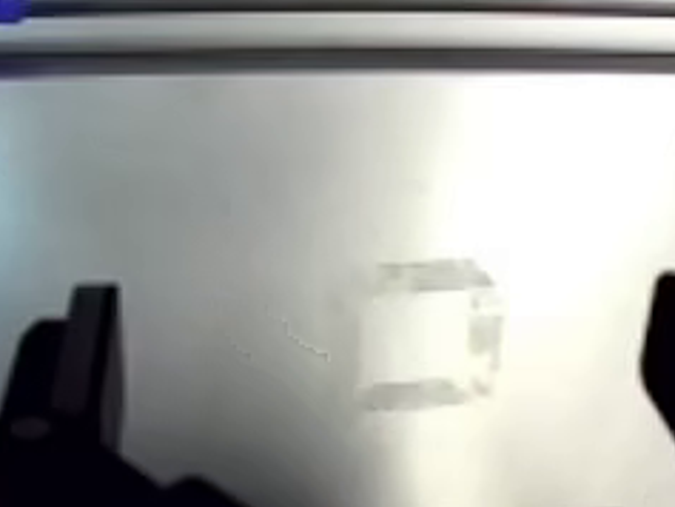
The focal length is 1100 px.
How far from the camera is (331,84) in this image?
0.522m

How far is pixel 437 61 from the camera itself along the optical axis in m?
0.527

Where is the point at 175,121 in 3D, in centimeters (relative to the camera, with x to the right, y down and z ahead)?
(-7.8, -6.4, 52.1)

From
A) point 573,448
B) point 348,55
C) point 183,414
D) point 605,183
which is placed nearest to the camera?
point 348,55

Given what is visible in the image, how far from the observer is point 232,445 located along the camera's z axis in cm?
63.3

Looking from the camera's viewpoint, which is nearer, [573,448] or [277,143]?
[277,143]

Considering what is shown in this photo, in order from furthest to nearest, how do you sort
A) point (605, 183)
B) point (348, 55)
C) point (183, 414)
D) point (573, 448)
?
point (573, 448) > point (183, 414) > point (605, 183) > point (348, 55)

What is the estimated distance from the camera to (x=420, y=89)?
0.529 m

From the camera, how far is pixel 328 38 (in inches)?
20.45

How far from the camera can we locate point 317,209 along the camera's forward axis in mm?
557

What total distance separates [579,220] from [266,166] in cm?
17.3

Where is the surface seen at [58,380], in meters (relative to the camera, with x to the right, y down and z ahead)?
(-0.035, 0.016, 0.135)

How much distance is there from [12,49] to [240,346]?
0.202 meters

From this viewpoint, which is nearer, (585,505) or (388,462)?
(388,462)

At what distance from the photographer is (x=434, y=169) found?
0.553 metres

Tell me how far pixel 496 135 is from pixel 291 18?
0.394ft

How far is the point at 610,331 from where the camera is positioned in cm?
62.2

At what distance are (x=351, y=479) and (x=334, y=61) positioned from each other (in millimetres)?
267

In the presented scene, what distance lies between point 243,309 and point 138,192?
8.9 cm

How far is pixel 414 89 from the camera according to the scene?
529 millimetres

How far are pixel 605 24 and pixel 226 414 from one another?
29.9 centimetres

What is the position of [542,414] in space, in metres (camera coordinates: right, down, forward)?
(0.125, 0.097, 0.650)
